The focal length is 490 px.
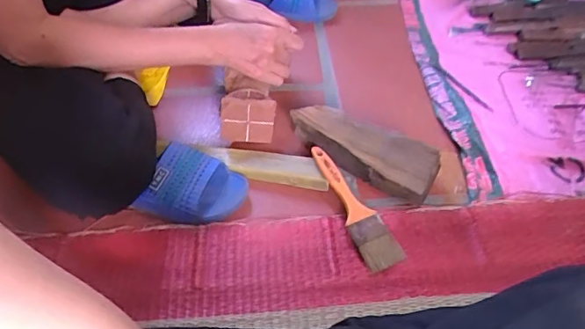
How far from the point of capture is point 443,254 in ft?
1.845

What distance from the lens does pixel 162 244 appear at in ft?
1.912

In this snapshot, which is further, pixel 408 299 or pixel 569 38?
pixel 569 38

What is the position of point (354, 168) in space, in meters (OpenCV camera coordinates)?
(0.080, 0.005, 0.637)

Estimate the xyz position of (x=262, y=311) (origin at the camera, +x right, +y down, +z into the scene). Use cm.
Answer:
(-3.2, 15.7, 52.7)

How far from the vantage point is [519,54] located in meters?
0.804

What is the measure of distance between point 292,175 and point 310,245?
10.1 cm

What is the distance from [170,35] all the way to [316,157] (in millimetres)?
239

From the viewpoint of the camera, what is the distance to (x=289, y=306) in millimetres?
529

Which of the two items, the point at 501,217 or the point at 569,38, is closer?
the point at 501,217

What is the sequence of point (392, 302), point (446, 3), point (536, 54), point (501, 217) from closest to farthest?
point (392, 302), point (501, 217), point (536, 54), point (446, 3)

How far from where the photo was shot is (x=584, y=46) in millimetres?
785

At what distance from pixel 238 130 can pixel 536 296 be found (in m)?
0.426

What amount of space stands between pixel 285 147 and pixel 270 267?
195 mm

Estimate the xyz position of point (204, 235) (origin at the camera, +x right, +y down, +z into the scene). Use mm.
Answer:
(-106, 85, 595)

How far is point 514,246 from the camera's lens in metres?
0.565

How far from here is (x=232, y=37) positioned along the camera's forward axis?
0.670m

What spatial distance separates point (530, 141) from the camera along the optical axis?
0.672 metres

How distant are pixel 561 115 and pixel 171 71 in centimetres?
58.8

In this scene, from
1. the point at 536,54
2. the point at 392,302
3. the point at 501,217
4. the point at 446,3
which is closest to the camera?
the point at 392,302

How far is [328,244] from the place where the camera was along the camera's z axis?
1.904 feet

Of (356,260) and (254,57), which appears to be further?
(254,57)

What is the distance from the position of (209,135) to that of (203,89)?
116mm
